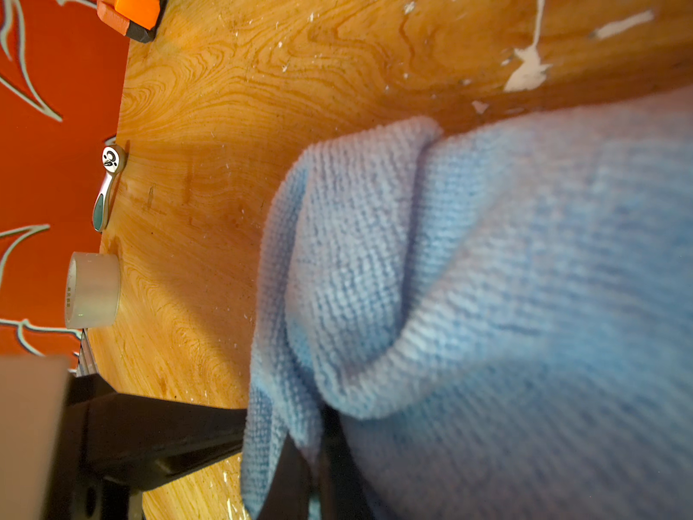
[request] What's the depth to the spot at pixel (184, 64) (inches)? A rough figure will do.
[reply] Around 11 in
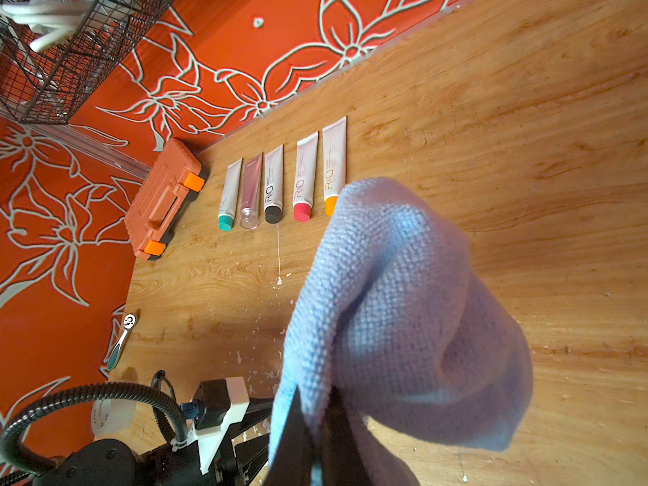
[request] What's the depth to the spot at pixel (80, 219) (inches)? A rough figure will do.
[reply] Around 28 in
